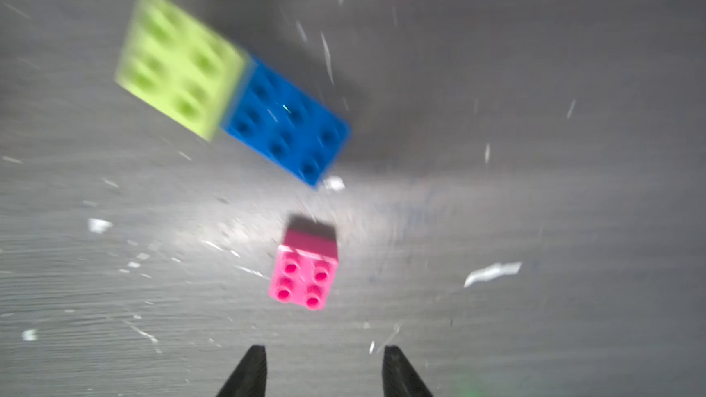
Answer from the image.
Operator: Report the horizontal and vertical correction that brings the gripper in line with the blue brick at (278, 122).
Robot: Translate 0.9 inches to the left and 2.5 inches up.
Operator: Operator check: the pink brick at (305, 267) left or right of TCP?
Robot: Going by the photo, left.
Operator: The yellow-green brick at (182, 67) — left of the gripper or not? (yes/no)
Robot: Yes.
Operator: what is distance of the pink brick at (305, 267) to the camera
Robot: About 5.7 inches.
Operator: Looking at this photo, what's the depth of the blue brick at (278, 122)?
Robot: Estimated at 4.6 inches.
